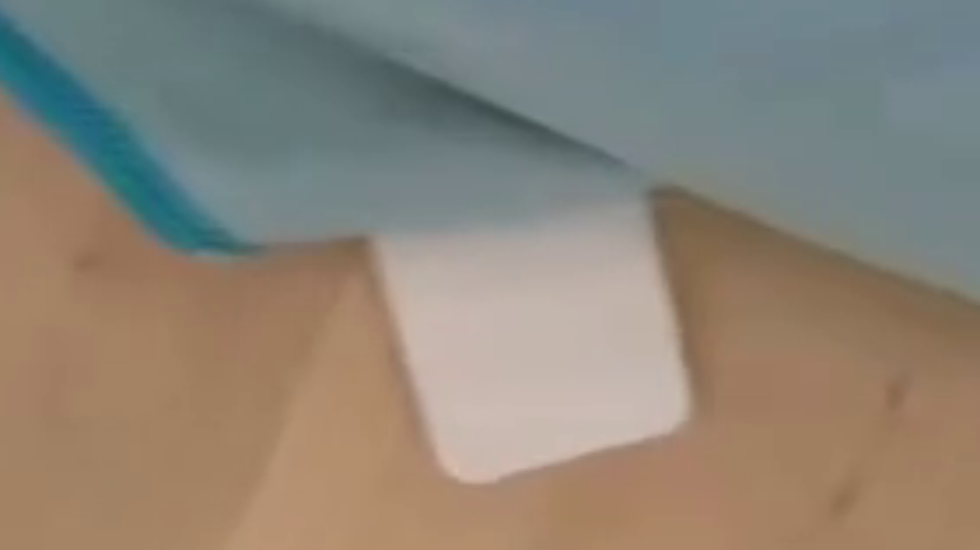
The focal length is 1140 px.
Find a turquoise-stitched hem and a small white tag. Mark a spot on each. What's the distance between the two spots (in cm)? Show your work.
Turquoise-stitched hem: pixel (19, 64), depth: about 14.0 cm
Small white tag: pixel (530, 306), depth: about 15.2 cm
Gap across the image: about 6.9 cm
Depth gap = 15.2 - 14.0 = 1.2 cm
Total distance = sqrt(gap across the image^2 + depth gap^2) = sqrt(6.9^2 + 1.2^2) = 7.0 cm
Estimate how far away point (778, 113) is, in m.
0.147
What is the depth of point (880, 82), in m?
0.147
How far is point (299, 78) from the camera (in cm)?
14.3
